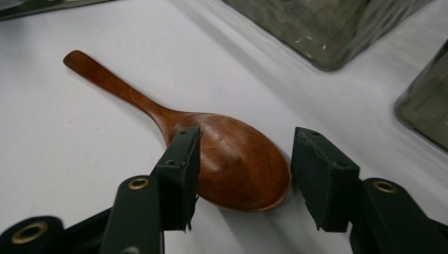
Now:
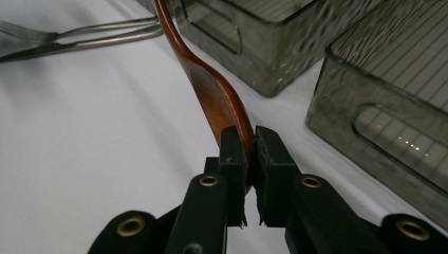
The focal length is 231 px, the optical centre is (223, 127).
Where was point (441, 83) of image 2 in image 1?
out of view
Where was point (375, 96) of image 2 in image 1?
out of view
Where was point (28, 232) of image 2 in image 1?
out of view
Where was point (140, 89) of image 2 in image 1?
[140, 57]
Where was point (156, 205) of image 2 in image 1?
hidden
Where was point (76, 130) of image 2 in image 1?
[53, 111]
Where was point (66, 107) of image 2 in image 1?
[44, 80]
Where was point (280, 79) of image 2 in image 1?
[354, 41]
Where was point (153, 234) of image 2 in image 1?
on the gripper
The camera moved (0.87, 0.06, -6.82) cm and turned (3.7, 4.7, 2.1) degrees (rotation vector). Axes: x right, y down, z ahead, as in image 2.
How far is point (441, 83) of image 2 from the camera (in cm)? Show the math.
In image 1: out of view, so can't triangulate
Estimated depth ≈ 19.9 cm
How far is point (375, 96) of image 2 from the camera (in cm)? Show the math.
In image 1: out of view, so can't triangulate
Estimated depth ≈ 12.2 cm
